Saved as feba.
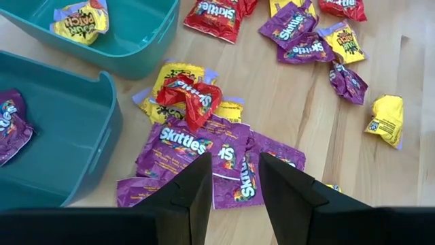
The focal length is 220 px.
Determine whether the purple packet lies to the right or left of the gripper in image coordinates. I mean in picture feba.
right
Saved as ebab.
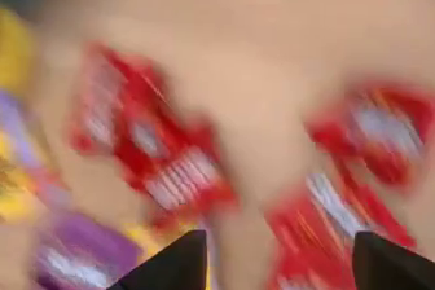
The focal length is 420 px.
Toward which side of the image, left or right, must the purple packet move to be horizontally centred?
right
